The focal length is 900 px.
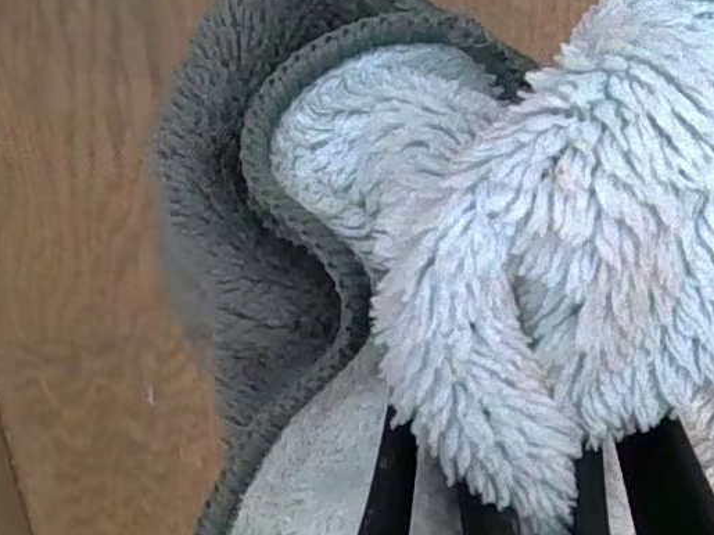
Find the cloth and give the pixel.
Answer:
[603, 201]

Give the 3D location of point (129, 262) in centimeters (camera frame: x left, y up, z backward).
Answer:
(11.9, 0.1, -49.0)

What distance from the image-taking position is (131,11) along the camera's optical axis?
44.6cm

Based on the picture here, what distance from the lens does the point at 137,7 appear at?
0.444 meters

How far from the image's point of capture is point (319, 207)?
0.426ft

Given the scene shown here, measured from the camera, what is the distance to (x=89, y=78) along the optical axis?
1.500ft

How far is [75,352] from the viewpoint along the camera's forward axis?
1.674 ft

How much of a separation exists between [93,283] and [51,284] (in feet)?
0.072

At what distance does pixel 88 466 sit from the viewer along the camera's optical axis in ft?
1.762

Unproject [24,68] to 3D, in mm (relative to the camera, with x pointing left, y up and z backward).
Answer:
(158, 94, -457)

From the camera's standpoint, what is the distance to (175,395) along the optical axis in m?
0.517

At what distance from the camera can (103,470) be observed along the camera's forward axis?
53.7 centimetres
